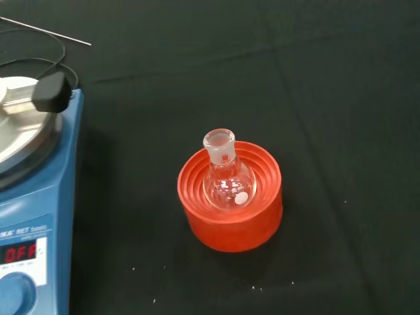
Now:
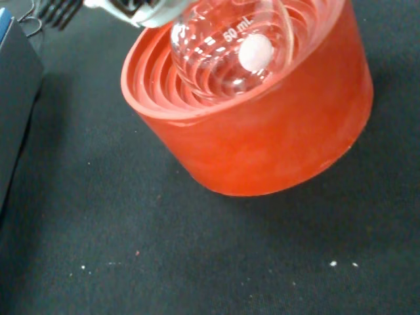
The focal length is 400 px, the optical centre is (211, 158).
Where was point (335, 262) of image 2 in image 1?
[253, 287]
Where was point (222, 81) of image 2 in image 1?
[223, 203]
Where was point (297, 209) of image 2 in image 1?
[242, 262]
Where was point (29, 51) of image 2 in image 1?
[87, 117]
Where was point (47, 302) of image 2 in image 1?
[115, 284]
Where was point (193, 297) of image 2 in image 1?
[193, 292]
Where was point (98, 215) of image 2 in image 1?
[141, 243]
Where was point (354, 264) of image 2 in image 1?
[261, 289]
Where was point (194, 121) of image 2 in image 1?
[213, 223]
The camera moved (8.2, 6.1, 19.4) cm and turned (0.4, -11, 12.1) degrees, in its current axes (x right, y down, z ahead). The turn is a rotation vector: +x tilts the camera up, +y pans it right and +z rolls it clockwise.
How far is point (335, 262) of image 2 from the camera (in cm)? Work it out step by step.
In image 1: (253, 287)
Lens distortion: small
Without the rotation = (253, 287) rotated by (-0.4, 11, -12.1) degrees = (361, 276)
Shift in x = 361 - 335 = 26 px
Pixels from centre = 361 - 211 = 150 px
Depth = (focal length · move right - pixels from centre · move ahead) / shift = (400 · 8.2 - 150 · 19.4) / 26 = (3280 - 2910) / 26 = 370 / 26 = 14.2 cm
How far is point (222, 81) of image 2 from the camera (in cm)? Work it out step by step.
In image 1: (223, 203)
Lens distortion: small
Without the rotation = (223, 203) rotated by (-0.4, 11, -12.1) degrees = (311, 195)
Shift in y = 195 - 81 = 114 px
Pixels from centre = 195 - 158 = 37 px
Depth = (focal length · move down - pixels from centre · move ahead) / shift = (400 · 6.1 - 37 · 19.4) / 114 = (2440 - 717.8) / 114 = 1722.2 / 114 = 15.1 cm
